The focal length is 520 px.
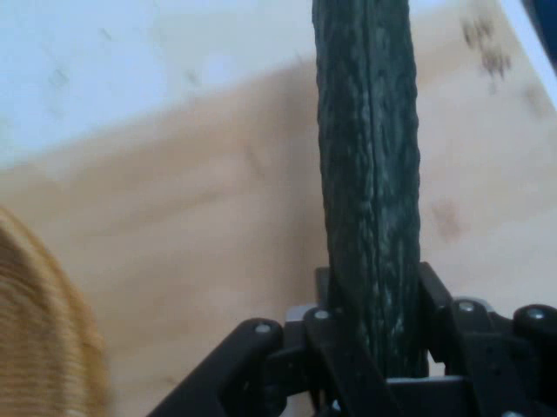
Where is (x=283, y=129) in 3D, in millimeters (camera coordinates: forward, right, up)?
(335, 3, 50)

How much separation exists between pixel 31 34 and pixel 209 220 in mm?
196

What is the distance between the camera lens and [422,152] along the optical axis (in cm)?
32.0

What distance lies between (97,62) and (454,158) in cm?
24.6

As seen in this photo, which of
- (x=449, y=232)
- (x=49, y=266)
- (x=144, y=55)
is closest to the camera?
(x=49, y=266)

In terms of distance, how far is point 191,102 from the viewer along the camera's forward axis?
1.145ft

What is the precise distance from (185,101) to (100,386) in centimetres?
18.2

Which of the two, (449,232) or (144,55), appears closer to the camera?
(449,232)

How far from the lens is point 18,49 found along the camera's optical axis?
1.239ft

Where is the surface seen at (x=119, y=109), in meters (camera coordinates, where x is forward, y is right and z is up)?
(0.354, -0.107, 0.066)

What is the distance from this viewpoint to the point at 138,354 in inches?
12.20

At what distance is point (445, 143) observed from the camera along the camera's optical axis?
1.047 ft

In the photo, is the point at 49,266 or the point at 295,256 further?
the point at 295,256

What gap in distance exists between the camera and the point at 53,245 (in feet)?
1.094

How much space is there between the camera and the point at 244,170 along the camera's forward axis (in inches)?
13.02

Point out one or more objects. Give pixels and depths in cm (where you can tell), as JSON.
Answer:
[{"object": "cucumber", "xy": [370, 174]}, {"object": "board", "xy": [201, 243], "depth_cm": 32.2}]

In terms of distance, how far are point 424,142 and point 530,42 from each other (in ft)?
0.307

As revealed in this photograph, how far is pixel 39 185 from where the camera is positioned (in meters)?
0.346
